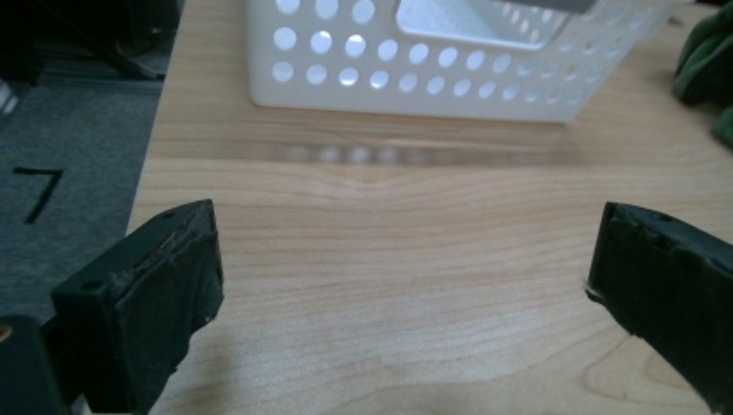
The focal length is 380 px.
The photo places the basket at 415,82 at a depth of 18 cm.
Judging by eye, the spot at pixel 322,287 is 13 cm from the camera.
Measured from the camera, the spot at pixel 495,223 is 16 cm away.
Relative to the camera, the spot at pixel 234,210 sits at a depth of 14 cm.
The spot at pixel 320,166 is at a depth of 17 cm.
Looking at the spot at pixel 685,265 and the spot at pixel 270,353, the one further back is the spot at pixel 270,353.
